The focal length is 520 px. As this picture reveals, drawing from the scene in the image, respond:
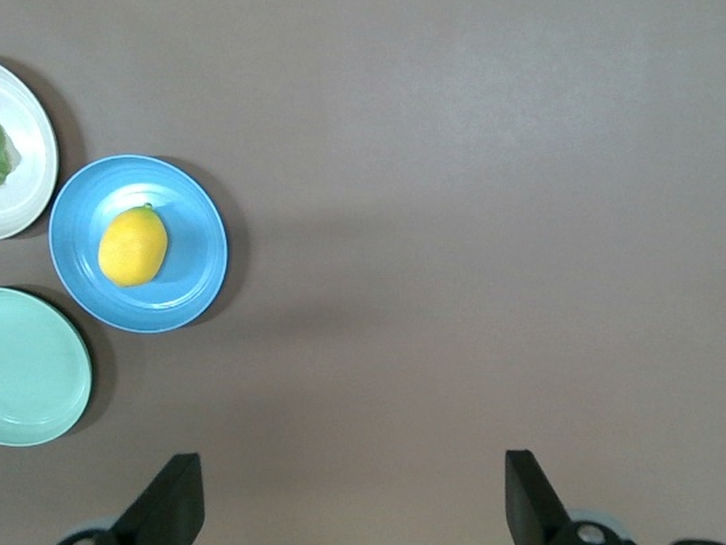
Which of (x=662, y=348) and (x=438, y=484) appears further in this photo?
(x=438, y=484)

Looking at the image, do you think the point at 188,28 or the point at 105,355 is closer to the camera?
the point at 188,28

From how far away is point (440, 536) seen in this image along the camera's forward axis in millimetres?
654

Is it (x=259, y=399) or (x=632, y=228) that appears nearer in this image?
(x=632, y=228)

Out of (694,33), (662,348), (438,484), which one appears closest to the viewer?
(694,33)

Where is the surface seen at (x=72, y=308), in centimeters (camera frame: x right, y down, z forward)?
(-34.8, 4.3, 63.3)

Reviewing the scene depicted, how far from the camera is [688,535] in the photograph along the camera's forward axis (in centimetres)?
62.6

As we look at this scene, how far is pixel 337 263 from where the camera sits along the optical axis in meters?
0.595

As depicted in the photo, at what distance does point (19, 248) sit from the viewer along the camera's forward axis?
2.045ft

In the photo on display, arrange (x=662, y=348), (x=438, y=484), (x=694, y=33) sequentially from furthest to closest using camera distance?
(x=438, y=484)
(x=662, y=348)
(x=694, y=33)

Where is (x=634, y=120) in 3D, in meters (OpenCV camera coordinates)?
(0.291, -0.163, 0.535)

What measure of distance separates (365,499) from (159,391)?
0.291 meters

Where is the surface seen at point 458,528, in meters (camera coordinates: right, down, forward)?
(0.123, 0.327, 0.650)

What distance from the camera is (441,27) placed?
534mm

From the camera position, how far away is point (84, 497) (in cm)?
68.8

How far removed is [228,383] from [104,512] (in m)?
0.257

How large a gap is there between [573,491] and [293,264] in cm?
44.4

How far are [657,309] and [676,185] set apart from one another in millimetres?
141

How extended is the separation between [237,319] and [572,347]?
0.395 m

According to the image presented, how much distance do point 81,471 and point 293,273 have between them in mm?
389

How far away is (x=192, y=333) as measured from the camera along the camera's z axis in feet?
2.063

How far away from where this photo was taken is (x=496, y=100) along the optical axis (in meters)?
0.544

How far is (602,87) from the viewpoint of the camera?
531 millimetres
